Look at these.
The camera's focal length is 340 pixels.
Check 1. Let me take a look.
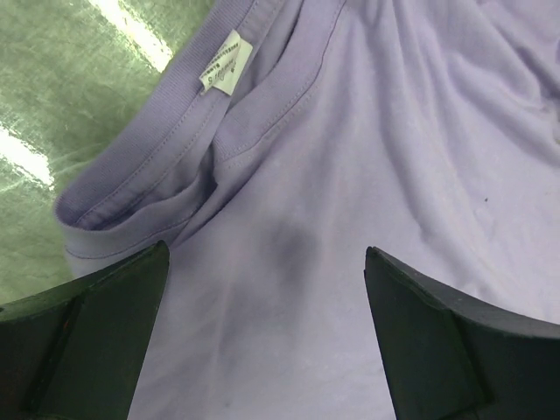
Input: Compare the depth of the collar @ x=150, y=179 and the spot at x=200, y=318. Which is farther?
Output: The spot at x=200, y=318.
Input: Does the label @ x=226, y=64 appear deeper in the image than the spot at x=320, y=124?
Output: Nope.
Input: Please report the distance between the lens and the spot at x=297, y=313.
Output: Roughly 22.7 cm.
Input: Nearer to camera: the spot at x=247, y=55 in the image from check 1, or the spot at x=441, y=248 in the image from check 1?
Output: The spot at x=247, y=55 in the image from check 1.
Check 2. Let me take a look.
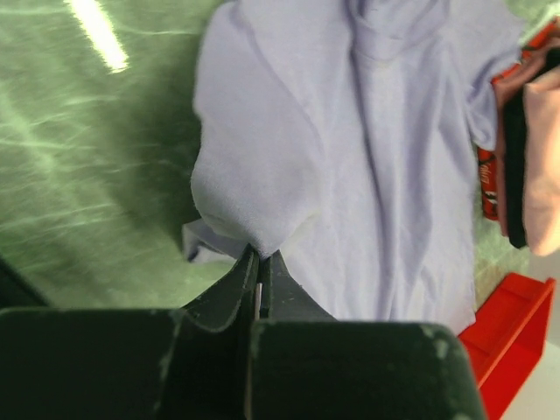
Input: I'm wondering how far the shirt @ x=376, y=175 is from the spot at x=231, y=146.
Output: Roughly 20.1 cm.
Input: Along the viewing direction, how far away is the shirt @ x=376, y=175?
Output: Roughly 34.9 cm.
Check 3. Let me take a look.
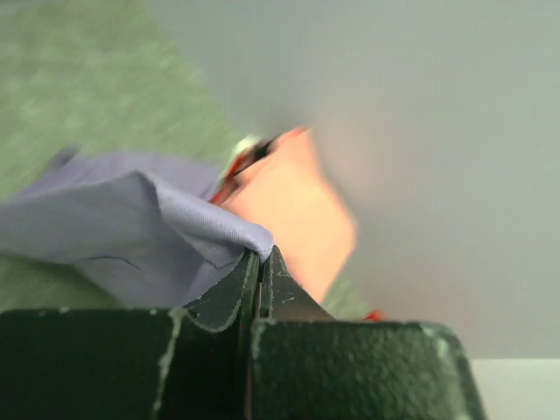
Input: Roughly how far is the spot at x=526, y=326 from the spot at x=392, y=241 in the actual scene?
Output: Roughly 35.5 cm.
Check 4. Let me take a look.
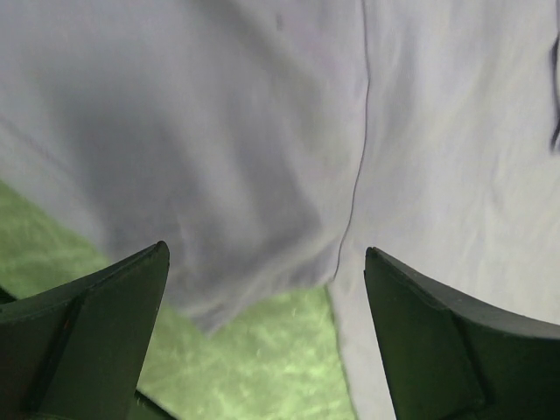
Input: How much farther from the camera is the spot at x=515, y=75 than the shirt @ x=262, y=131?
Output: Roughly 2.7 cm.
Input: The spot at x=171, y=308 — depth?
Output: Roughly 20.0 cm.
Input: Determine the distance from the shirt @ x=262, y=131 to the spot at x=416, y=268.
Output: Roughly 16.6 cm.
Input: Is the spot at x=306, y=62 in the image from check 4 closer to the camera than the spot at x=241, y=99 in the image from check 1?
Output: Yep.
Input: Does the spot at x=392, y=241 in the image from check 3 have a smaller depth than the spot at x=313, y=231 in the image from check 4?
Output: Nope.
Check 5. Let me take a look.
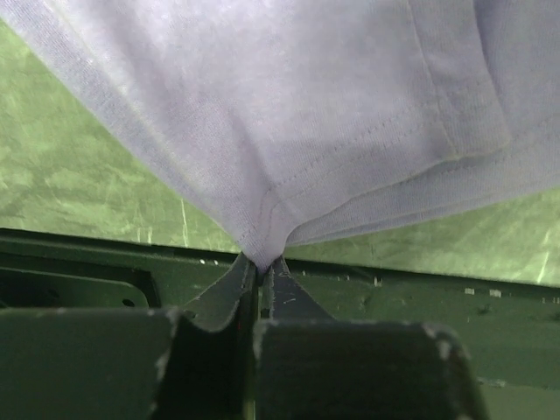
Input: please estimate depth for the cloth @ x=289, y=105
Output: Roughly 10.9 cm.
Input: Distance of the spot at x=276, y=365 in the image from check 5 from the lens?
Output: Roughly 3.1 cm.
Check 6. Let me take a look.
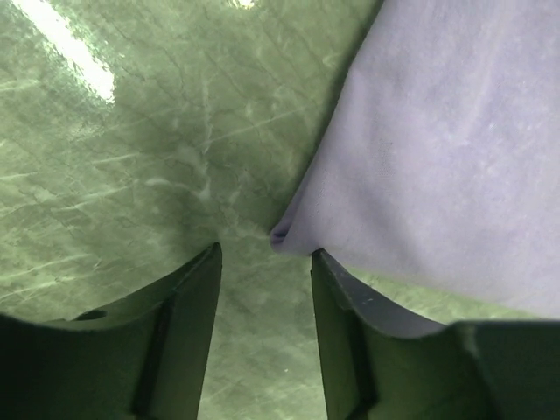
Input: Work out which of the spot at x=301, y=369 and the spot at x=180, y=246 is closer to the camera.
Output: The spot at x=180, y=246.
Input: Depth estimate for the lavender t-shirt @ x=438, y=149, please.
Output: Roughly 15.3 cm.
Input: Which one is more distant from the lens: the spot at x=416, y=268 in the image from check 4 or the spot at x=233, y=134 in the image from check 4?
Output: The spot at x=416, y=268 in the image from check 4.
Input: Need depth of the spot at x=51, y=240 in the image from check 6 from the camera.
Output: Roughly 13.1 cm.
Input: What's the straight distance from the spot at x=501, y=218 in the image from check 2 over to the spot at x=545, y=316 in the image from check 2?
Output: Roughly 37.4 cm.
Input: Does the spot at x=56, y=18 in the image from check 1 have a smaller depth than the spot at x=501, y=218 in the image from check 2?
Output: Yep.
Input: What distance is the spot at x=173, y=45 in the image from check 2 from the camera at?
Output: Roughly 21.2 cm.
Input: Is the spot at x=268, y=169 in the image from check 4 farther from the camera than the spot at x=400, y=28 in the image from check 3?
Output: Nope.
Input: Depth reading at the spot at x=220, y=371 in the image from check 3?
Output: Roughly 5.4 cm.
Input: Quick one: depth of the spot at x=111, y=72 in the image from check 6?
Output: Roughly 11.0 cm.
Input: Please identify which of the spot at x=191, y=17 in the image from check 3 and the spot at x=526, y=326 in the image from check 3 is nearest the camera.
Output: The spot at x=191, y=17 in the image from check 3.
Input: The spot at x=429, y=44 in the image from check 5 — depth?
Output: Roughly 9.6 cm.
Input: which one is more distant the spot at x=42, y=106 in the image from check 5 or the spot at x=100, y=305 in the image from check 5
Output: The spot at x=100, y=305 in the image from check 5.
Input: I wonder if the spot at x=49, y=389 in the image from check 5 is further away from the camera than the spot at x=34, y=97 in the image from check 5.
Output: Nope.
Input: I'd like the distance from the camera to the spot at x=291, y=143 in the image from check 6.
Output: Roughly 13.6 cm.
